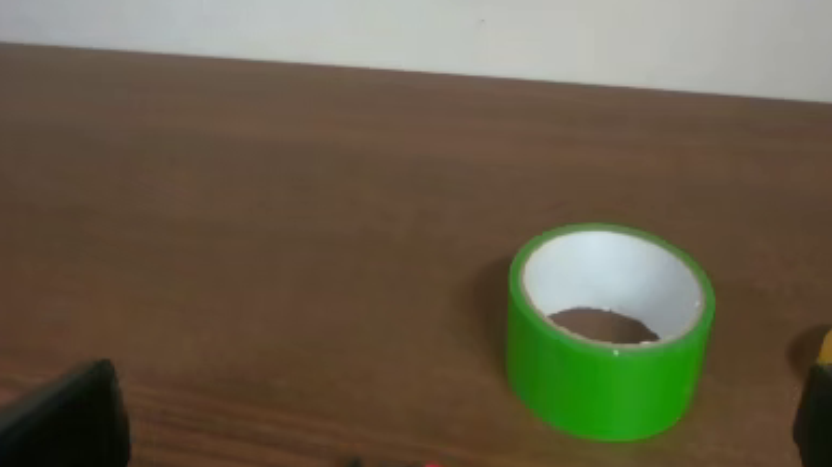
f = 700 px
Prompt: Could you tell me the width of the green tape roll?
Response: 3.3 inches.

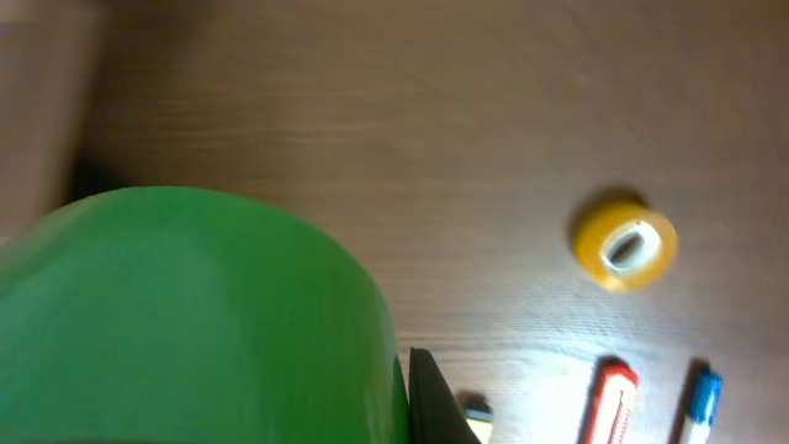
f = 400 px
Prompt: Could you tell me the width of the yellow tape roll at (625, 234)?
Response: 2.2 inches.

